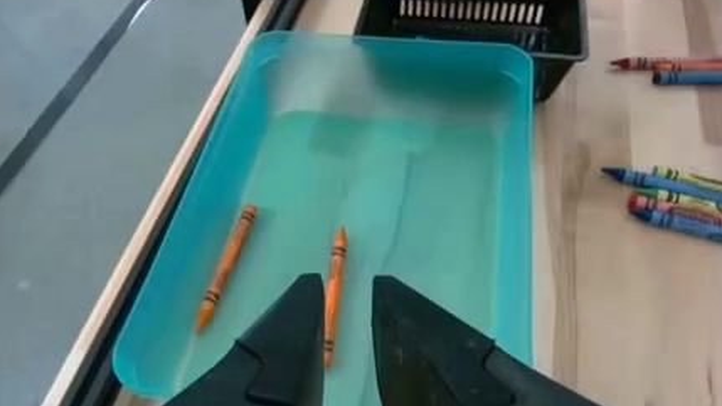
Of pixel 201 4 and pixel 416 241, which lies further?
pixel 201 4

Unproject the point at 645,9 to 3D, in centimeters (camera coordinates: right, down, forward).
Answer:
(23.3, -16.0, 47.8)

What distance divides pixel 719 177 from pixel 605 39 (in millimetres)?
145

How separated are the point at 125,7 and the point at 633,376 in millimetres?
2122

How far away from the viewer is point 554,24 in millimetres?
442

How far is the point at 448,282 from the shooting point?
0.33m

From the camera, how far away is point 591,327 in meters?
0.32

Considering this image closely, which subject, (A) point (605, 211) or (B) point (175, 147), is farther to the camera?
(B) point (175, 147)

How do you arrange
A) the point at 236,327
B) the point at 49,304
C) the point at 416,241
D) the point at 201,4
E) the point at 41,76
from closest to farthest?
1. the point at 236,327
2. the point at 416,241
3. the point at 49,304
4. the point at 41,76
5. the point at 201,4

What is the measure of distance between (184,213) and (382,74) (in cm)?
17.7

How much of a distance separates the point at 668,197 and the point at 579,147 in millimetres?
63

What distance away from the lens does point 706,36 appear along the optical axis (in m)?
0.46

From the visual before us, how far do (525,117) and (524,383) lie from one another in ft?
0.94

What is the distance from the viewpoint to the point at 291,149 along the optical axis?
39.8cm

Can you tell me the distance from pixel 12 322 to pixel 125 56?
0.98 m

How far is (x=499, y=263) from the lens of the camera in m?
0.34

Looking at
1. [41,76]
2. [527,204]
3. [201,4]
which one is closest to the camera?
[527,204]

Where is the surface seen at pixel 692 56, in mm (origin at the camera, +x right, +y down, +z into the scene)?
(250, -112, 442)

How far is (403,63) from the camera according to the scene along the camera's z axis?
1.250ft

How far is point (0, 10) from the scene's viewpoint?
1999mm

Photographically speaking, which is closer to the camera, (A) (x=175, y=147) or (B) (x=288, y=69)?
(B) (x=288, y=69)

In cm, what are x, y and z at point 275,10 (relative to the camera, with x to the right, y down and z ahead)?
(-7.5, -16.7, 46.7)

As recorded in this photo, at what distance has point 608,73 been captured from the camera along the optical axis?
1.426ft
